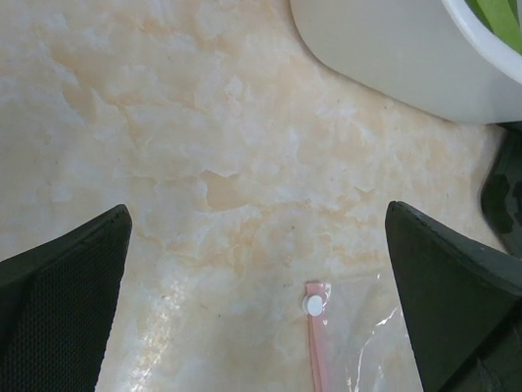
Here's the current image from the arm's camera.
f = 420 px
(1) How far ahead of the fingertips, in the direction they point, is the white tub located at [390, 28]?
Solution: 16.7cm.
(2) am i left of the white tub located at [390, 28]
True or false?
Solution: True.
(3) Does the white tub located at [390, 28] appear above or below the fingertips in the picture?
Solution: Above.
